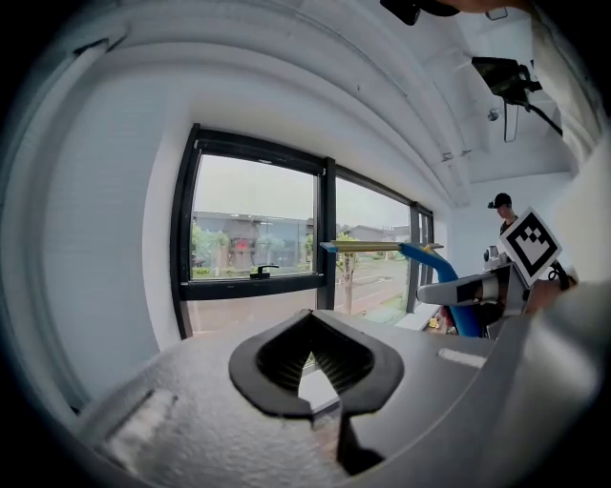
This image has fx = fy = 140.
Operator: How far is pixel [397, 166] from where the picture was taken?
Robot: 102.8 centimeters
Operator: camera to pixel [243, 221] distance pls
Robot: 78.3 centimeters
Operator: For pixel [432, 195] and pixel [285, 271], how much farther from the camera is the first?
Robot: 64.9 centimeters
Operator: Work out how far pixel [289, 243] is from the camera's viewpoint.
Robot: 93.0 centimeters
